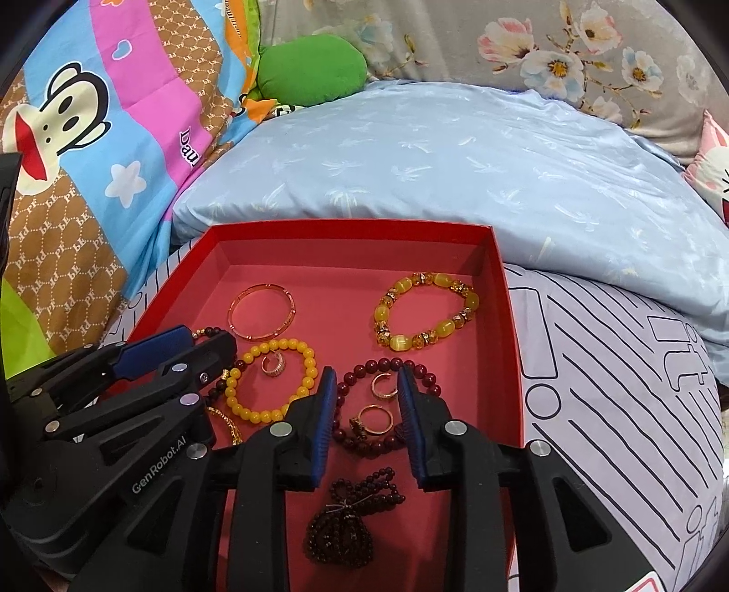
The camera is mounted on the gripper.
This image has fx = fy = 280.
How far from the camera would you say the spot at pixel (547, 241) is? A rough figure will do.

roughly 192 millimeters

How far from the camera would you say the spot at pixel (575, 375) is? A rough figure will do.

roughly 145 millimeters

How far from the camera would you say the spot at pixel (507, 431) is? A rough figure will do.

roughly 103 millimeters

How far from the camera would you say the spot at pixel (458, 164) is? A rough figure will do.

roughly 278 millimeters

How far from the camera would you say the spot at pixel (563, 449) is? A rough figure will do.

roughly 118 millimeters

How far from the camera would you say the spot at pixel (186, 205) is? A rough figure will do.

roughly 306 millimeters

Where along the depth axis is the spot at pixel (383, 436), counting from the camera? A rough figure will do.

roughly 143 millimeters

